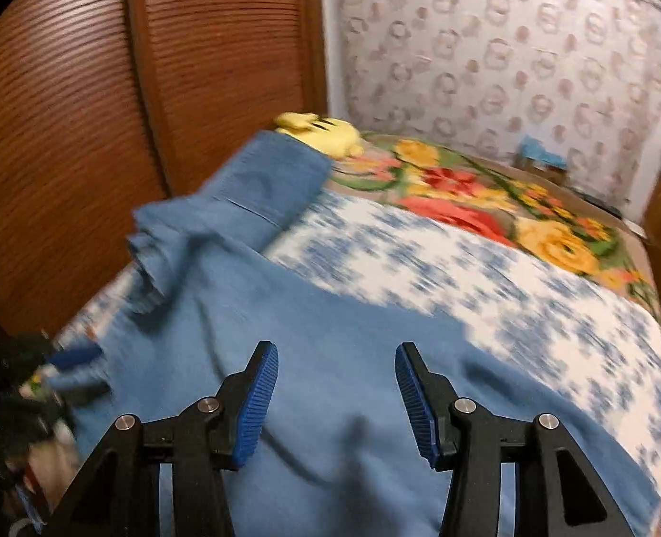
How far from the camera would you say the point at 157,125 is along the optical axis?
0.66 meters

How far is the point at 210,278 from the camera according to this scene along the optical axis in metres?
0.24

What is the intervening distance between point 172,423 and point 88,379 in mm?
173

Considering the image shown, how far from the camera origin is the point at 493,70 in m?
1.24

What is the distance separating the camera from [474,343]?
210 mm

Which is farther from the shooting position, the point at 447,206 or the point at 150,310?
the point at 447,206

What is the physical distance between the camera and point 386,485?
12.8 cm

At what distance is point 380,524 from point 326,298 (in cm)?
15.8

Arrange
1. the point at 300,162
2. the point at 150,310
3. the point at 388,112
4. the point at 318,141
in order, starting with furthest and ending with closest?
1. the point at 388,112
2. the point at 318,141
3. the point at 300,162
4. the point at 150,310

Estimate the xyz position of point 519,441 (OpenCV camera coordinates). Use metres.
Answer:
(0.052, 0.047, 0.062)

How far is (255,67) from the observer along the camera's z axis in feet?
2.72

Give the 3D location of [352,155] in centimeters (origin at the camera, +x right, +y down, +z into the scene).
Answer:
(7.8, -41.6, 107.0)

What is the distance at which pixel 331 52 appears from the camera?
169.3 centimetres

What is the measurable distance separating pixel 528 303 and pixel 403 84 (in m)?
1.81

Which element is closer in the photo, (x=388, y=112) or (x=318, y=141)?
(x=318, y=141)

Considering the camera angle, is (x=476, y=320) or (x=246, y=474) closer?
(x=246, y=474)

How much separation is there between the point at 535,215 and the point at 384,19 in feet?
4.89

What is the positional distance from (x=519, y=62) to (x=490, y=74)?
0.650ft

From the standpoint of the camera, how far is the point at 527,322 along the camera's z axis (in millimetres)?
221

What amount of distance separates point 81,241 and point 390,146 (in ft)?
3.73

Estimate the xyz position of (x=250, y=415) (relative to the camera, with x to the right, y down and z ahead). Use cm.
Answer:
(-2.4, 4.3, 8.1)

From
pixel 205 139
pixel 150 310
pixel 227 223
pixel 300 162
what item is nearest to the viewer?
pixel 150 310

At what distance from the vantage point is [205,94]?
2.409 ft
